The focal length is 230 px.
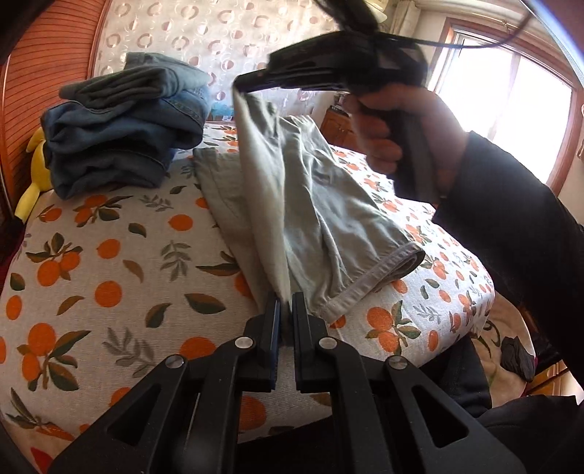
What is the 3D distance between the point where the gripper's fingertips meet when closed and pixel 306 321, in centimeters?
3.7

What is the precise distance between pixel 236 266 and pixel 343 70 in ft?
0.58

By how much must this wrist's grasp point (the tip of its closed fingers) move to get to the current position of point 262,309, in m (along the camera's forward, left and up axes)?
(0.005, 0.015, -0.004)

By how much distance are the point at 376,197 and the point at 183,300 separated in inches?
13.04

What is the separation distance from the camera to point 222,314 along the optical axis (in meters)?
0.13

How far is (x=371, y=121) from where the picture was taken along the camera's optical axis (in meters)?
0.14

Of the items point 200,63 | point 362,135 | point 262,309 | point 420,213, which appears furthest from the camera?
point 200,63

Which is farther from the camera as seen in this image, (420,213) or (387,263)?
(420,213)

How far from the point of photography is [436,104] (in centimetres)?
11.5

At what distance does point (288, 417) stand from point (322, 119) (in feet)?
8.23

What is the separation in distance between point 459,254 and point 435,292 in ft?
0.60

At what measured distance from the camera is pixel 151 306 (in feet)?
0.37

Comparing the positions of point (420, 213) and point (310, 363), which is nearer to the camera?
point (310, 363)

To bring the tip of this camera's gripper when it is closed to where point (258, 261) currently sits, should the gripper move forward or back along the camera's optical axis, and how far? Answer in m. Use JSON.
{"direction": "forward", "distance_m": 0.028}

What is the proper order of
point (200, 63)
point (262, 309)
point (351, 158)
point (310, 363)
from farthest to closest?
1. point (200, 63)
2. point (351, 158)
3. point (262, 309)
4. point (310, 363)

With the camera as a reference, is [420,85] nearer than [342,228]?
Yes

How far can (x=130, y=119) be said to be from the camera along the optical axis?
13.4 centimetres

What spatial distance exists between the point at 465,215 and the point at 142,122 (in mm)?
276

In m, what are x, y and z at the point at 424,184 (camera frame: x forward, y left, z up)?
(0.147, -0.106, 0.047)

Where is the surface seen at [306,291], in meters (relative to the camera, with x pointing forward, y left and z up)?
(0.149, -0.013, -0.031)

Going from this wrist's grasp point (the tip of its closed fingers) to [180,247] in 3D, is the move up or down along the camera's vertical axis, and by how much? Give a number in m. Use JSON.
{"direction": "up", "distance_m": 0.034}

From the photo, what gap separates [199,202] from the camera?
19.9cm

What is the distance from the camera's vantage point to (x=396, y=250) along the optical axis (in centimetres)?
18.2

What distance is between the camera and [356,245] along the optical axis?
191mm

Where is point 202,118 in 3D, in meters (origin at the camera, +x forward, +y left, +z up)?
(0.190, 0.086, 0.129)

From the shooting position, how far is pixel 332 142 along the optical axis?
2.06m

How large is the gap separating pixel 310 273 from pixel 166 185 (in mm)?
167
